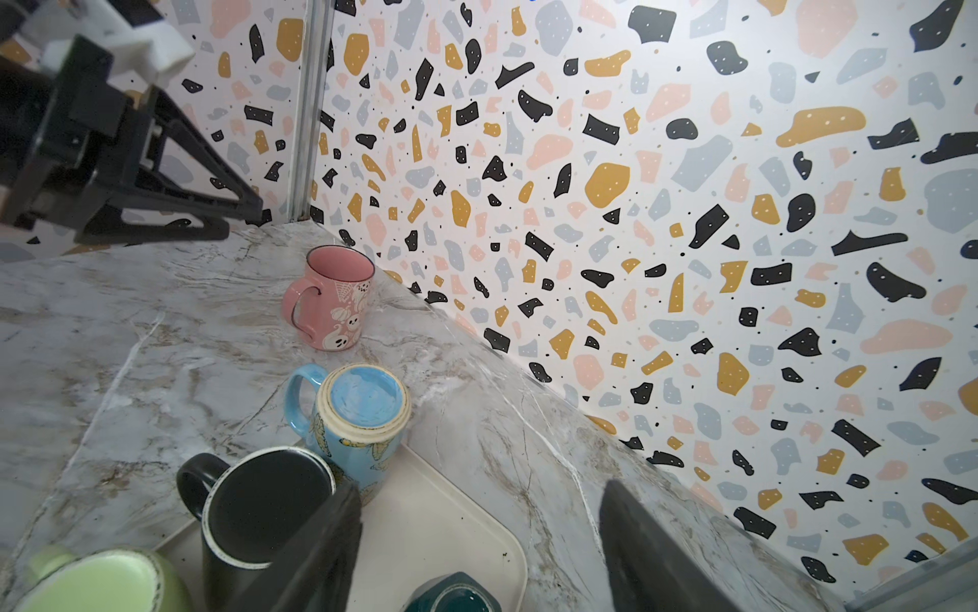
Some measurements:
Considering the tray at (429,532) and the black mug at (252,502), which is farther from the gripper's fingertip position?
The tray.

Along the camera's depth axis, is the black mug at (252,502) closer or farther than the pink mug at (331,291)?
Closer.

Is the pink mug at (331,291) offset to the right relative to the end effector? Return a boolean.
False

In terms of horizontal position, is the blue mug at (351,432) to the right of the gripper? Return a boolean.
False

